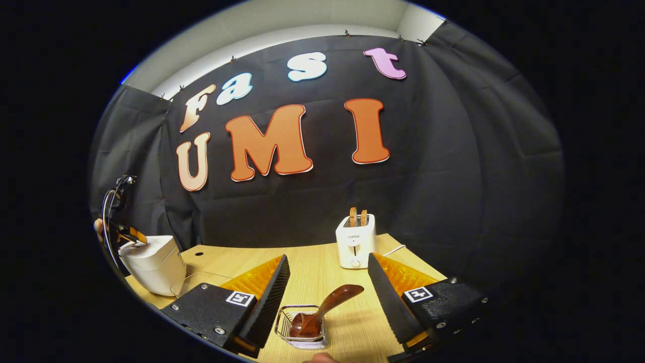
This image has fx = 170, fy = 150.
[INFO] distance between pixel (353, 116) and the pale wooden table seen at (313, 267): 66 cm.
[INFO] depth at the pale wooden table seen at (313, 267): 48 cm.
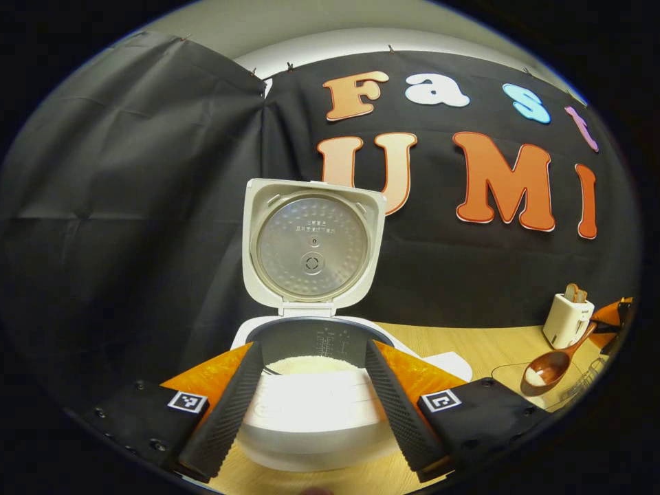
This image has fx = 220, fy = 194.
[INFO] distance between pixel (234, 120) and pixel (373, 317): 107 cm.
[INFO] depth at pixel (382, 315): 71 cm.
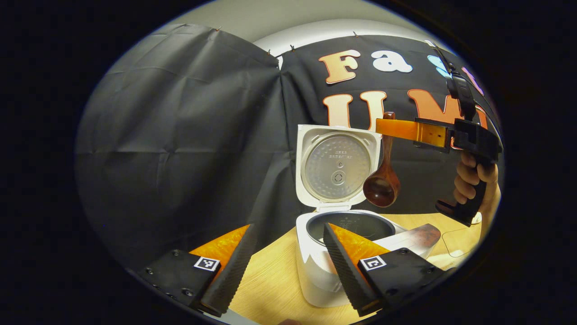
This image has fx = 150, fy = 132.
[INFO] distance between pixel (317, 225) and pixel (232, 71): 94 cm.
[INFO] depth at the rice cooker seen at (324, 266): 11 cm.
